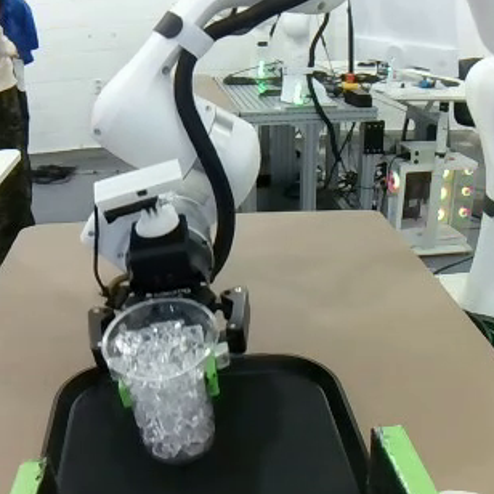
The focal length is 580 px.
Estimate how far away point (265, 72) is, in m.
2.84
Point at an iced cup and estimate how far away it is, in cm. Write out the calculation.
Pixel: (159, 347)
Edges: (160, 300), (160, 459)
Apparent size = 459 − 300 = 159 px
Real size ≈ 12.7 cm
Depth = focal length × real size ÷ apparent size = 580 × 12.7 ÷ 159 = 46.3 cm
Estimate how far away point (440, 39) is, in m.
2.16
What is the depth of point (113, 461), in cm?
46.2
